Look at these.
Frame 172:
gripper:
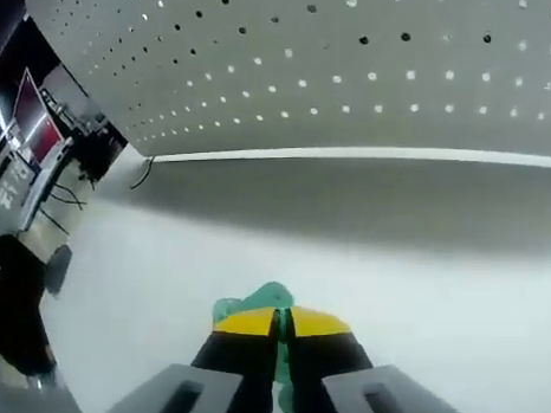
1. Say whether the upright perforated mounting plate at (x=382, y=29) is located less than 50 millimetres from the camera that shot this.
no
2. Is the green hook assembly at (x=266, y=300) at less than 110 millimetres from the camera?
no
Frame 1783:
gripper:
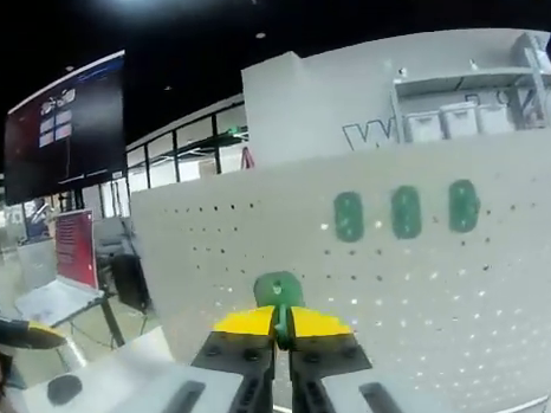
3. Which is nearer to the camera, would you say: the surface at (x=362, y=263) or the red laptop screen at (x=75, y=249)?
surface at (x=362, y=263)
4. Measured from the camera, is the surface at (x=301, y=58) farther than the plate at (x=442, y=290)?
yes
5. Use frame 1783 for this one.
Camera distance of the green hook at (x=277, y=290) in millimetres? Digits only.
127
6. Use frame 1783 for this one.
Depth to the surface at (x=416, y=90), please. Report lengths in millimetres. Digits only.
1844
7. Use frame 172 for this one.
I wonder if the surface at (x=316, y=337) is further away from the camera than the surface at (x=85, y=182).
no
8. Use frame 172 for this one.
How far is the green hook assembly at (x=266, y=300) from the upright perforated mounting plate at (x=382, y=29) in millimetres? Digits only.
174
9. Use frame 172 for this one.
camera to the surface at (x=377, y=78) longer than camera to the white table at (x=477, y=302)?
yes
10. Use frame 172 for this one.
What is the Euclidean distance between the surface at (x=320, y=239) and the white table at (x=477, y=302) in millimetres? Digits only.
118
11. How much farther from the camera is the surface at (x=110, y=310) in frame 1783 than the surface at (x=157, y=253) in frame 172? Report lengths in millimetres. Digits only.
450
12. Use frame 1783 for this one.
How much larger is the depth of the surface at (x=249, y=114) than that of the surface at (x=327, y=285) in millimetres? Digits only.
2656
